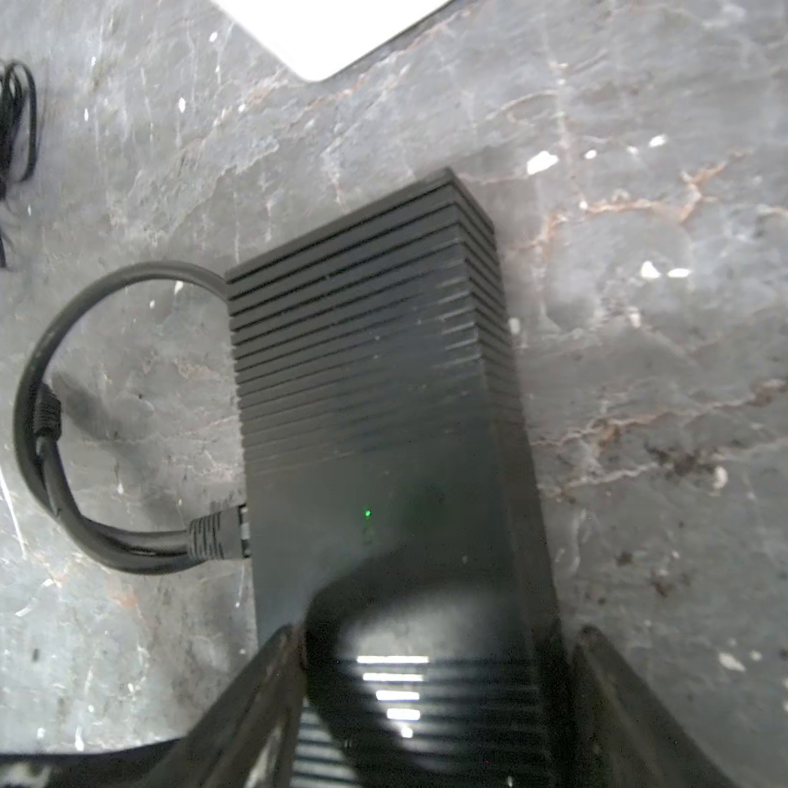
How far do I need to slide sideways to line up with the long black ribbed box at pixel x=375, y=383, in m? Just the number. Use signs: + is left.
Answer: 0.013
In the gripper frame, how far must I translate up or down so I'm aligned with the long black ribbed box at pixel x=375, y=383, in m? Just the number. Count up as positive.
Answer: 0.046
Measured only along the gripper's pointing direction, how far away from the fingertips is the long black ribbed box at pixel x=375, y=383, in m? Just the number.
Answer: 0.025
